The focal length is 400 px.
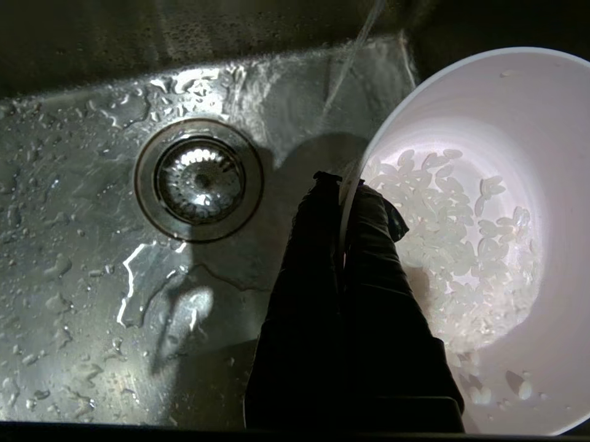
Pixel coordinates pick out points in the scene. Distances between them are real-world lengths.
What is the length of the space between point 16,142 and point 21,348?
18.6 centimetres

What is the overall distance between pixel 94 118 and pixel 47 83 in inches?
1.85

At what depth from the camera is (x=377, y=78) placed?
40.5 cm

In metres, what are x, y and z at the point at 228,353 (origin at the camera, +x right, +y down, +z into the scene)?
(-0.061, 0.124, 0.370)

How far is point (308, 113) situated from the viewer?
15.69 inches

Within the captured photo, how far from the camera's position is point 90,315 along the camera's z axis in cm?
35.9

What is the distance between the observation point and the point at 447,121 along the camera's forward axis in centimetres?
16.4

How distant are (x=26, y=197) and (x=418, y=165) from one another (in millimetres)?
352

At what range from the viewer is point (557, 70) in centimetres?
13.6

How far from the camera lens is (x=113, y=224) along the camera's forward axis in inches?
14.56

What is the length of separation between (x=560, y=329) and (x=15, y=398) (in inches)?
16.28

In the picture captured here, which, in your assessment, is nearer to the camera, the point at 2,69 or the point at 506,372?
the point at 506,372

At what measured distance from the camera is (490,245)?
173mm

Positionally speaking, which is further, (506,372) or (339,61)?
(339,61)

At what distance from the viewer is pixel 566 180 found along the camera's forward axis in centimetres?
16.3

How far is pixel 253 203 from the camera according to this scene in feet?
1.274

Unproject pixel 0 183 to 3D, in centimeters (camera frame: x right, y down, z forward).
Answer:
(-26.5, -3.3, 36.0)

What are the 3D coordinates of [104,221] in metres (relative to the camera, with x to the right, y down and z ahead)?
(-0.175, 0.000, 0.369)

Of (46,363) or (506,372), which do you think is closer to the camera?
(506,372)

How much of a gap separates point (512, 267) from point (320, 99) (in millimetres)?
277

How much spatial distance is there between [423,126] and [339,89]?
0.836 ft
